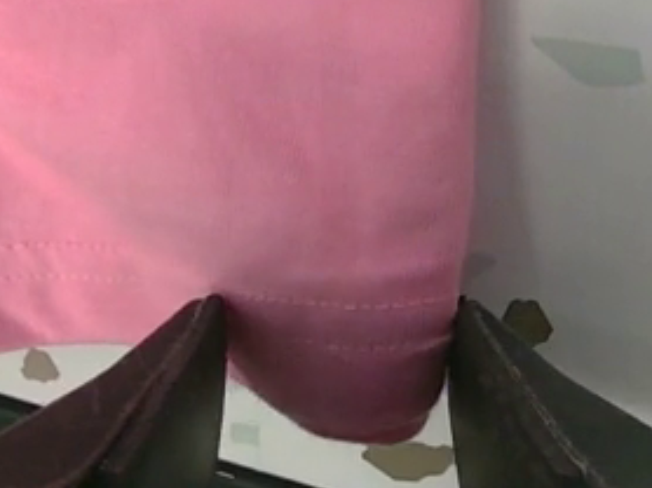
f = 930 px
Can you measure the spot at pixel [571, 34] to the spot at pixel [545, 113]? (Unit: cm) 1.2
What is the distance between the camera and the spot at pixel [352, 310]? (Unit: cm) 13.8
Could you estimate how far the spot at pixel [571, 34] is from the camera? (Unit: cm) 12.2
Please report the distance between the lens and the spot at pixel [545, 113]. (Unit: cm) 12.9
